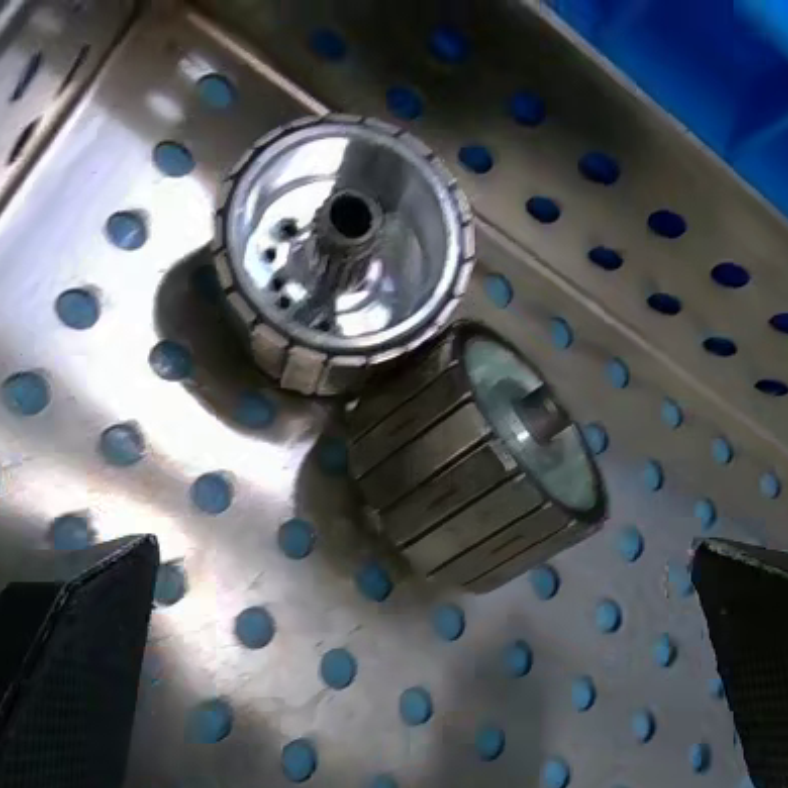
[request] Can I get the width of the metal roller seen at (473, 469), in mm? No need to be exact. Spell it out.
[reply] Thirty-one millimetres
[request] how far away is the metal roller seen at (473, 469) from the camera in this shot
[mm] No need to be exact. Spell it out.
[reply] One hundred seven millimetres
